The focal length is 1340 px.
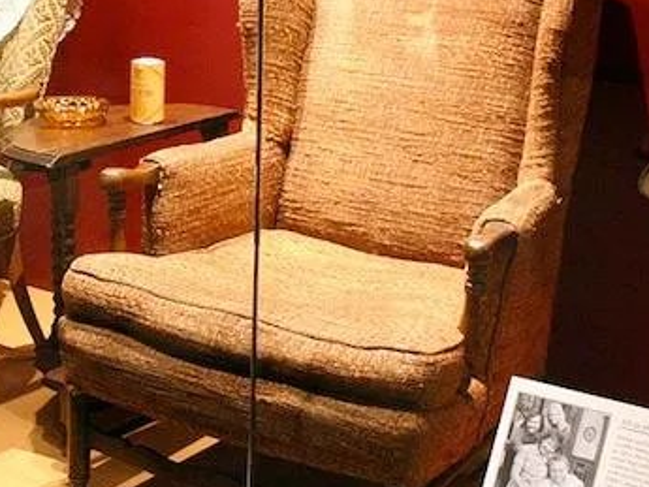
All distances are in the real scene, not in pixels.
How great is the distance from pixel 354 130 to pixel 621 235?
525mm

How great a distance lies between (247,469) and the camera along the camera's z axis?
199 centimetres

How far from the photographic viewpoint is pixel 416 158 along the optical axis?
2255 millimetres

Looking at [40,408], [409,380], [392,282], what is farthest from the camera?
[40,408]

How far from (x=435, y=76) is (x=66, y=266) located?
748 mm

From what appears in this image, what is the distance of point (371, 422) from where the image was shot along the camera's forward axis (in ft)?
5.94

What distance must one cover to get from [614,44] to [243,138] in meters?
0.67

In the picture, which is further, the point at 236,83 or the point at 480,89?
the point at 236,83

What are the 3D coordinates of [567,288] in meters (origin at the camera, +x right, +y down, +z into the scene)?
(0.37, 0.07, 2.07)

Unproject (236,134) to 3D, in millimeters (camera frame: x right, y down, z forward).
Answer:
(-160, -197, 2413)

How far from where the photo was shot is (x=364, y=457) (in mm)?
1828

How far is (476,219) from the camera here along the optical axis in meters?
2.08

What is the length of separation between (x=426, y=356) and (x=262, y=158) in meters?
0.70

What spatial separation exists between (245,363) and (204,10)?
36.2 inches

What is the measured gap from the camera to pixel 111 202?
2256 mm

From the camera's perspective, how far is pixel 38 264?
2561 mm

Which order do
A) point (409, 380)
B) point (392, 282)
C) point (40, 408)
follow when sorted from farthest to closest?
point (40, 408) > point (392, 282) > point (409, 380)

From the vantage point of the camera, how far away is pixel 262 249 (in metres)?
2.25

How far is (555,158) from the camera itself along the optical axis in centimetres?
209

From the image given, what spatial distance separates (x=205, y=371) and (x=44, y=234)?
695 millimetres

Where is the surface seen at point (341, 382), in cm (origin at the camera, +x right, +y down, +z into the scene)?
(2, 19, 183)

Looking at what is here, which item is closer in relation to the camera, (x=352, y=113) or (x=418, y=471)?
(x=418, y=471)

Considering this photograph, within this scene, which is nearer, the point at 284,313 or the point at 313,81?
the point at 284,313
